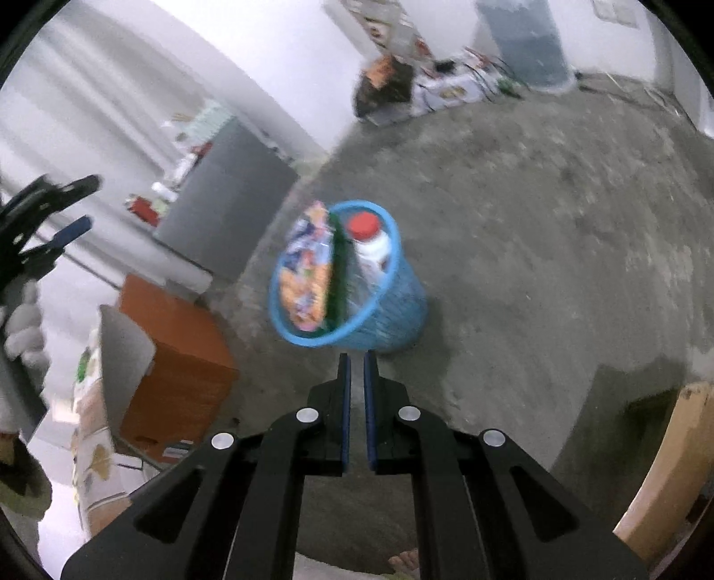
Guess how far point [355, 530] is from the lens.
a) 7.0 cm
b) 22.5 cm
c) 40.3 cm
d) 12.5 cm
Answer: c) 40.3 cm
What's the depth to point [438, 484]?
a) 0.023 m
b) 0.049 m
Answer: b) 0.049 m
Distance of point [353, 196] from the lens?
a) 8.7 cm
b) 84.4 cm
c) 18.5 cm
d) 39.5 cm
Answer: b) 84.4 cm
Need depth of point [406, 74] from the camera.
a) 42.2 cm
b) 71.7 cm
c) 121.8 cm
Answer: b) 71.7 cm
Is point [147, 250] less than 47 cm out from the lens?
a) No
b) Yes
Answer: a) No
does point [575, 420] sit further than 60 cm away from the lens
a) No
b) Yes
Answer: a) No
